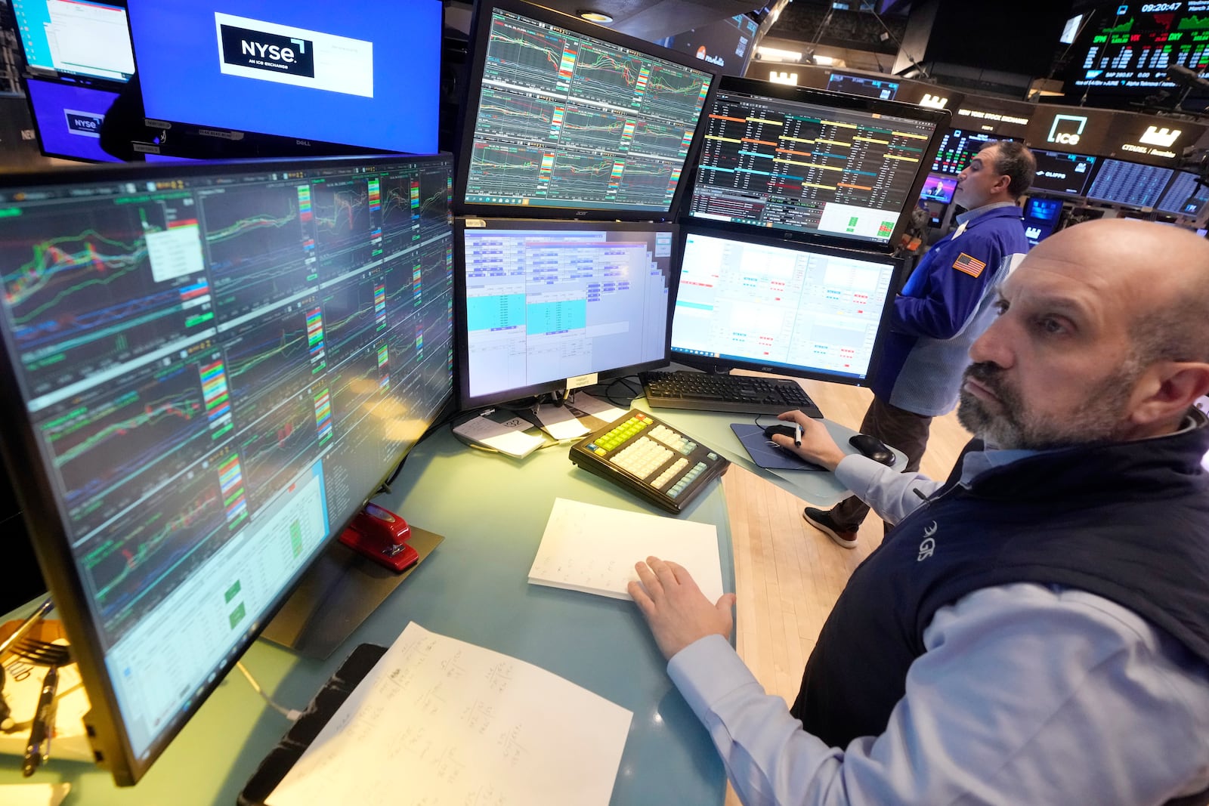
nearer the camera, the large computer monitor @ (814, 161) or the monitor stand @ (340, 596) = monitor stand
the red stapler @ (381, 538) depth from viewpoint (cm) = 90.9
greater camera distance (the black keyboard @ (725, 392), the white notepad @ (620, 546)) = black keyboard
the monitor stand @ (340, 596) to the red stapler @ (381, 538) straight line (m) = 0.095
